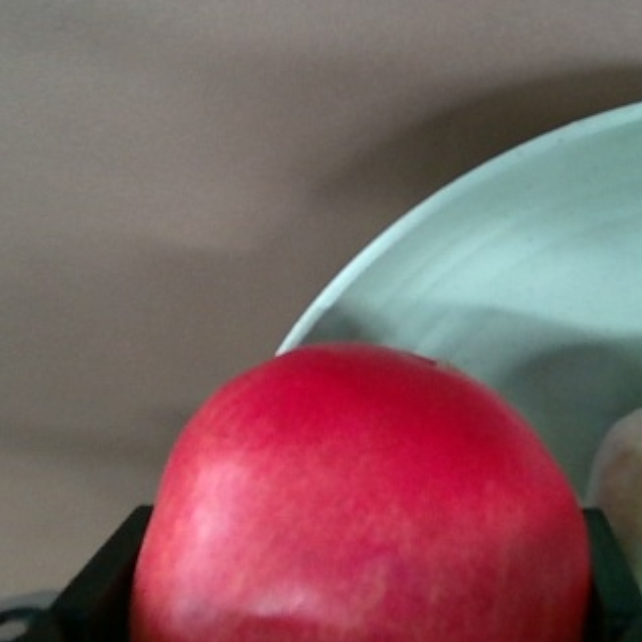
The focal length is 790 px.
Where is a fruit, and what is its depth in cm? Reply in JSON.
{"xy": [365, 555], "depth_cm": 10.5}
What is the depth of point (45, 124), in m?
0.16
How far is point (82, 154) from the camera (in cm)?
16.6
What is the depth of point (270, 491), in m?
0.11
